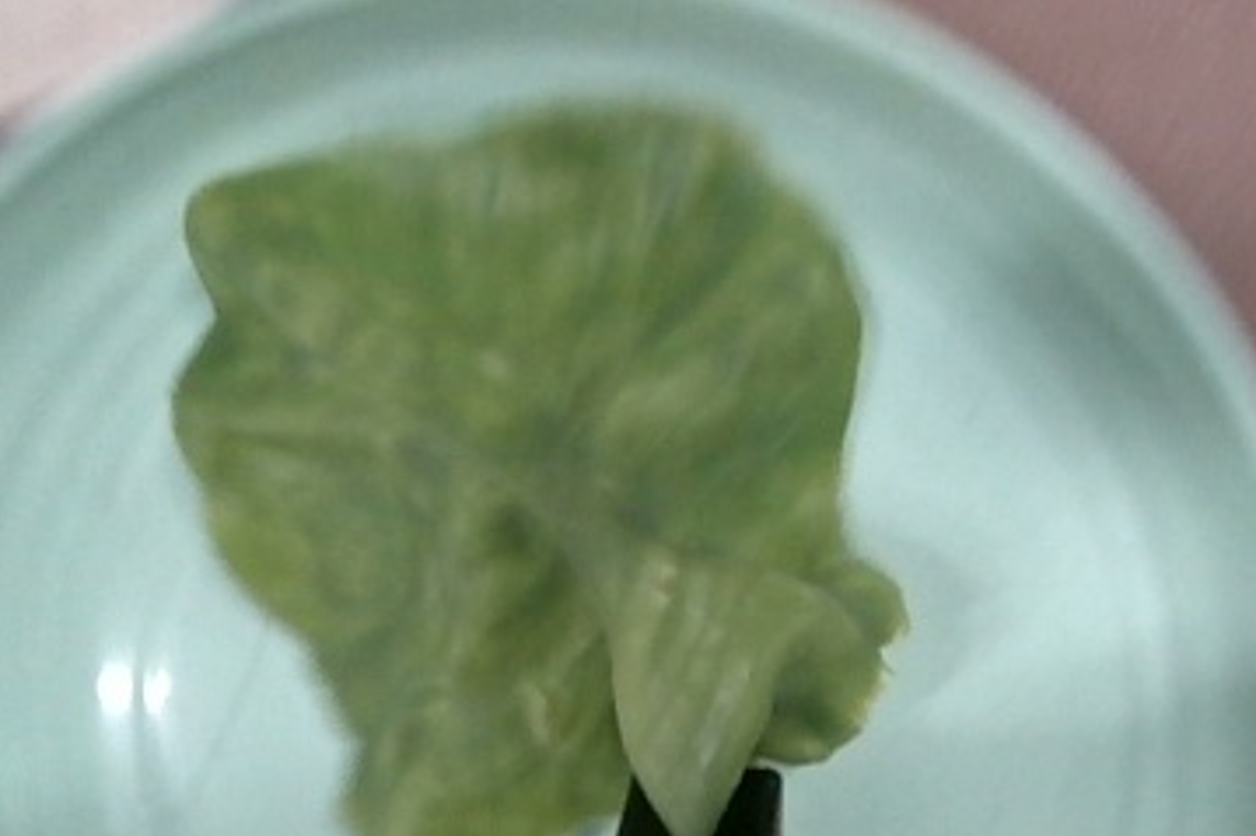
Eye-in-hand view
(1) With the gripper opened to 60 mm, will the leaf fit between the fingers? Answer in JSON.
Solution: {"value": false}
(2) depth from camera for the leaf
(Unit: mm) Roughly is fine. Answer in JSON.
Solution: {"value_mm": 170}
